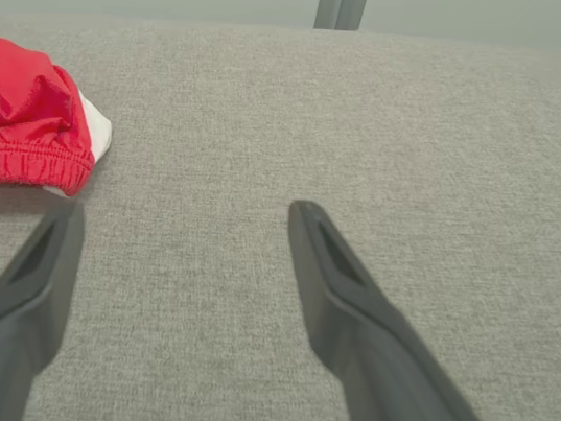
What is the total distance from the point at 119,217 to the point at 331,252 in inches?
5.87

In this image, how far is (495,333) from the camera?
21.5 centimetres

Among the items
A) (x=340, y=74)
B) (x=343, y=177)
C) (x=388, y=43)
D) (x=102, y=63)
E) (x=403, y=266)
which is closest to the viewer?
(x=403, y=266)

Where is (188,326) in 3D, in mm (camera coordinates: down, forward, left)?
(44, 190, 34)

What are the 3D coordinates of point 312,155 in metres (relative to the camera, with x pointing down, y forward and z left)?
(-0.029, 0.278, -0.016)

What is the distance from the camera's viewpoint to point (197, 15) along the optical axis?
2.357 ft

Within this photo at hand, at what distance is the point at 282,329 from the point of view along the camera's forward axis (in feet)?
0.648

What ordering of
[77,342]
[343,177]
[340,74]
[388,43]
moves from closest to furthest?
[77,342] → [343,177] → [340,74] → [388,43]

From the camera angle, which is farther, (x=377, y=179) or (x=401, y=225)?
(x=377, y=179)

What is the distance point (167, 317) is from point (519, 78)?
1.068 ft

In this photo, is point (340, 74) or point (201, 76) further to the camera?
point (340, 74)

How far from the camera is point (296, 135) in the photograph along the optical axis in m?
0.289

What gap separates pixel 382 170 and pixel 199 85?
12.5 centimetres

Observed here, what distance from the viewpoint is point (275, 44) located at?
1.298 feet

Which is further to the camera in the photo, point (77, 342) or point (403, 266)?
point (403, 266)

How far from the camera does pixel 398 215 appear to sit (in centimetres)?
25.3

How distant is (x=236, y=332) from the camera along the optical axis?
19.3 centimetres

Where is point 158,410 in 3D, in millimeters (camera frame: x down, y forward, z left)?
(67, 167, 40)

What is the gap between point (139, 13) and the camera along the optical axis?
70.2 centimetres

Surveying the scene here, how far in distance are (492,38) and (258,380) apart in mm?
796

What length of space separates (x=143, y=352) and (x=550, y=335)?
0.509 feet

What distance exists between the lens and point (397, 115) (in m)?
0.322

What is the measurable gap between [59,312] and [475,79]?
0.364 metres
